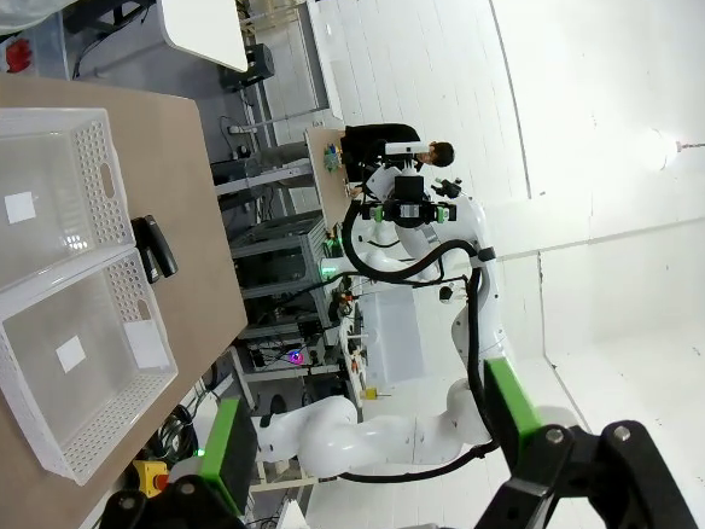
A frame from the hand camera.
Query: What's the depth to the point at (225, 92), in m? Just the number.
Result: 3.32
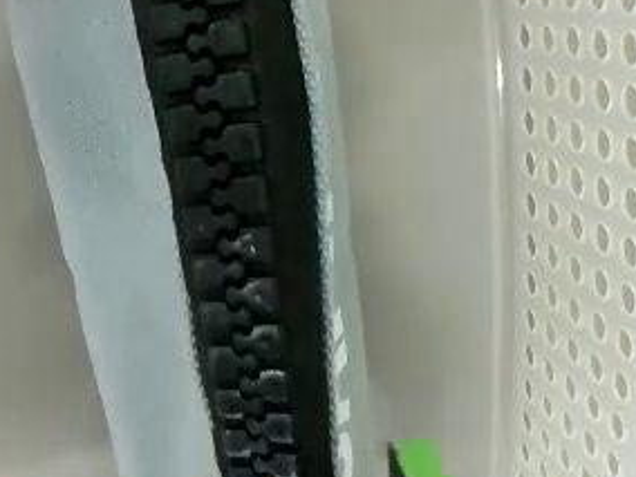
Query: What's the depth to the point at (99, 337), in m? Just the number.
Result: 0.20
